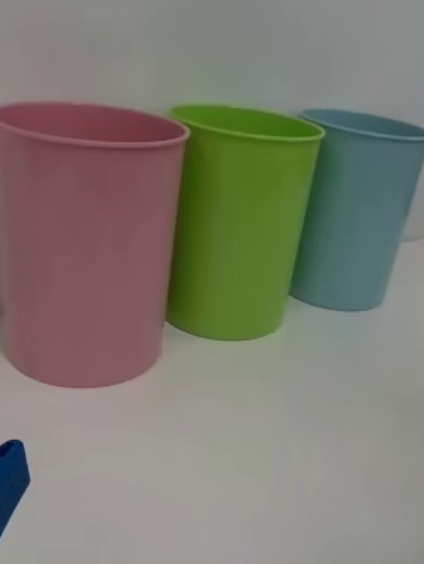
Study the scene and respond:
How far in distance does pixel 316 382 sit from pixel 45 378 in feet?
0.813

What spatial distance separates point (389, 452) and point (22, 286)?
1.074ft

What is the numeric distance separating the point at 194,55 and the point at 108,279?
0.273 meters

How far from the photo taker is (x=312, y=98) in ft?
2.341

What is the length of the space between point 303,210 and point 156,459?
28.4 centimetres

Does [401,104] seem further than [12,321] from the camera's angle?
Yes

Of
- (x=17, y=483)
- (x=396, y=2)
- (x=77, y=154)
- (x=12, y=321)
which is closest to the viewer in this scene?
(x=17, y=483)

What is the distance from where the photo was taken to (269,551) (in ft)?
1.220

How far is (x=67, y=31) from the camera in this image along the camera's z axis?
0.528 metres

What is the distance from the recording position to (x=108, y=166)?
1.414 ft

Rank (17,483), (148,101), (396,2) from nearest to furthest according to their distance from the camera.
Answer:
(17,483) → (148,101) → (396,2)

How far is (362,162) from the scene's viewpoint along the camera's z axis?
2.005 feet

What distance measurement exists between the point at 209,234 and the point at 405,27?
0.426m

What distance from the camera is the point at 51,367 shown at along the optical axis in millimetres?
506

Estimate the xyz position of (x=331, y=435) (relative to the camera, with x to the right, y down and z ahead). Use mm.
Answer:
(100, 130, 482)

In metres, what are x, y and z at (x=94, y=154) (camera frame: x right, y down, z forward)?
(-0.084, -0.091, 0.423)

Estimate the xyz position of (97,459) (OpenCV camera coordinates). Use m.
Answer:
(-0.085, 0.132, 0.434)

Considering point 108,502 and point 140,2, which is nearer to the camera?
point 108,502

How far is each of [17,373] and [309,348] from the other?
28.8 centimetres

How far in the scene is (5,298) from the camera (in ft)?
1.662

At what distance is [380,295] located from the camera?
71.0 centimetres

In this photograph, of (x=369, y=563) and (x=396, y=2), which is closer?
(x=369, y=563)

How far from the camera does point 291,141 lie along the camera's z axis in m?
0.523
